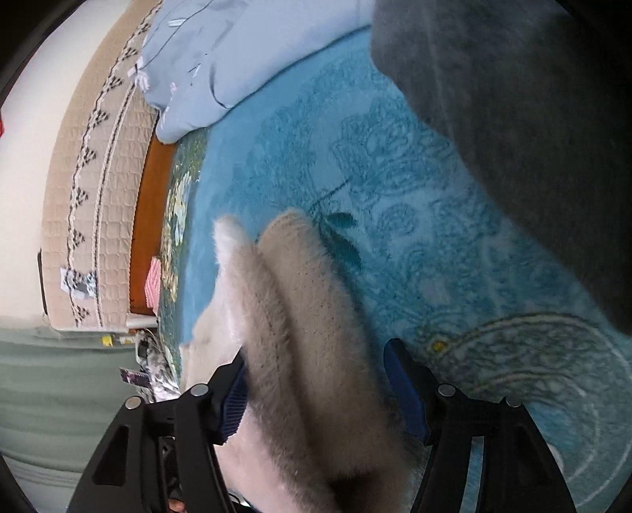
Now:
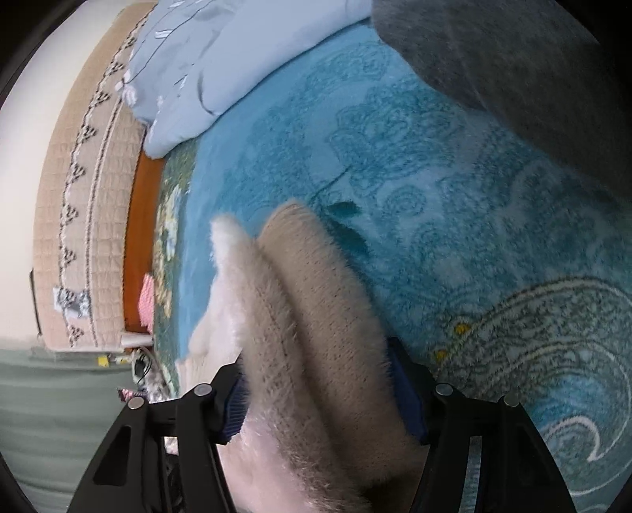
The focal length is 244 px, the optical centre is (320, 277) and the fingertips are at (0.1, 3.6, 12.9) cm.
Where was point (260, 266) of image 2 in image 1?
[259, 273]
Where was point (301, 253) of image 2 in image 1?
[294, 264]
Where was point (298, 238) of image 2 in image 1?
[292, 248]
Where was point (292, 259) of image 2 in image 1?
[286, 269]
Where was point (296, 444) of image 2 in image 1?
[276, 434]
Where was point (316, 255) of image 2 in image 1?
[307, 266]
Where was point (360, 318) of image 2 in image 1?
[342, 327]
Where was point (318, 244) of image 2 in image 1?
[310, 256]
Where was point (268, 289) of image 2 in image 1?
[266, 296]
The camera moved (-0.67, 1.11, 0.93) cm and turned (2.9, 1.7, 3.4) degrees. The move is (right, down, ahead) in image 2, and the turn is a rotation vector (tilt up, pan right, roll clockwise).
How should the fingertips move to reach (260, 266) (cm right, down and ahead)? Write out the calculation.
Same point in image 1: (259, 273)
Lens distortion: small
Corrected for the turn = (259, 273) rotated by (-2.9, -1.7, -3.4) degrees = (251, 289)
Shift in y = 289 - 266 = 23 px
Pixels from centre = 289 - 277 = 12 px
Depth = (focal length * move down - pixels from centre * move ahead) / shift = (244 * 1.11 - 12 * 0.93) / 23 = (270.84 - 11.16) / 23 = 259.68 / 23 = 11.3 cm
Right of the camera = (x - centre x) * depth / focal length = (260 - 320) * 11.3 / 244 = -2.8 cm
Down from the camera = (y - centre y) * depth / focal length = (266 - 277) * 11.3 / 244 = -0.5 cm
From the fingertips = (right, down, depth) - fingertips = (-2.8, -0.5, 11.3) - (0.1, 3.6, 12.9) = (-2.9, -4.1, -1.6) cm
Between the fingers? no
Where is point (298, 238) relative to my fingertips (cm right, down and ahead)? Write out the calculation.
Same point in image 1: (292, 248)
Lens distortion: small
Corrected for the turn = (292, 248) rotated by (-2.9, -1.7, -3.4) degrees = (283, 262)
Shift in y = 262 - 238 = 24 px
Pixels from centre = 262 - 277 = -15 px
Depth = (focal length * move down - pixels from centre * move ahead) / shift = (244 * 1.11 - (-15) * 0.93) / 24 = (270.84 - (-13.95)) / 24 = 284.79 / 24 = 11.9 cm
Right of the camera = (x - centre x) * depth / focal length = (298 - 320) * 11.9 / 244 = -1.1 cm
Down from the camera = (y - centre y) * depth / focal length = (238 - 277) * 11.9 / 244 = -1.9 cm
From the fingertips = (right, down, depth) - fingertips = (-1.1, -1.9, 11.9) - (0.1, 3.6, 12.9) = (-1.2, -5.5, -1.0) cm
Between the fingers? no
